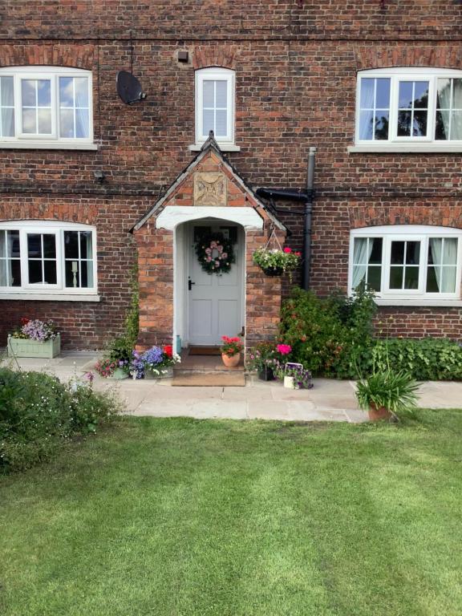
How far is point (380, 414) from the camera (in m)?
5.988
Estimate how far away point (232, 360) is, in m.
8.609
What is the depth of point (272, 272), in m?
7.990
